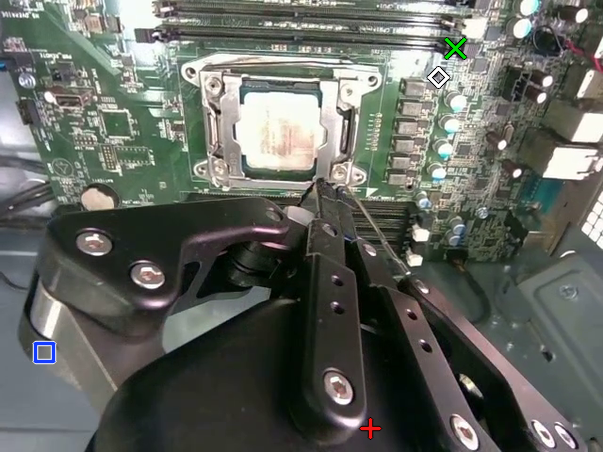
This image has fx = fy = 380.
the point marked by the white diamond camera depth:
0.19 m
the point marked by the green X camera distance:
0.17 m
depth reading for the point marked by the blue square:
0.07 m
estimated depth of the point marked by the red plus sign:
0.06 m
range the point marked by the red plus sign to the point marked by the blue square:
0.07 m
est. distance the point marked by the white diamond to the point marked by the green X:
0.02 m
